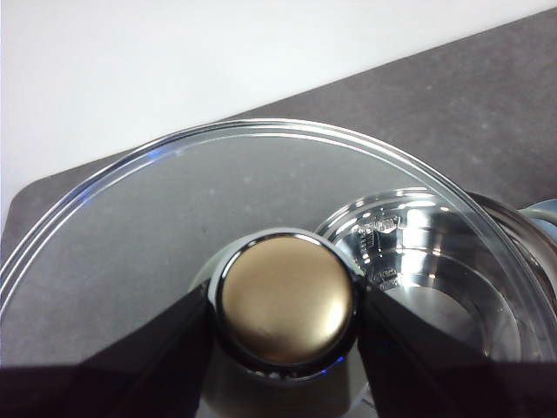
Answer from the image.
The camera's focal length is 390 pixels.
Q1. Straight-line distance, the surface at (x=412, y=114) to the surface at (x=45, y=133)? (in cm) Number only.
A1. 67.5

Q2. What is the depth separation between the surface at (x=157, y=261) and the surface at (x=412, y=114), the farther of the two? (in cm) Number only.
A2. 14.1

Q3. What's the distance to the surface at (x=202, y=127) from the camera position? (in cm) Number only.
A3. 18.3

Q4. Depth reading at the surface at (x=224, y=394)? (in cm) Number only.
A4. 11.3

Q5. distance from the surface at (x=348, y=396) to the surface at (x=224, y=394)? (in cm) Number only.
A5. 3.6

Q6. How far does the surface at (x=202, y=127) sit from the surface at (x=157, y=261)? (in cm) Number only.
A6. 46.0

Q7. Give me the depth of the surface at (x=45, y=133). (in cm) Number only.
A7. 72.1

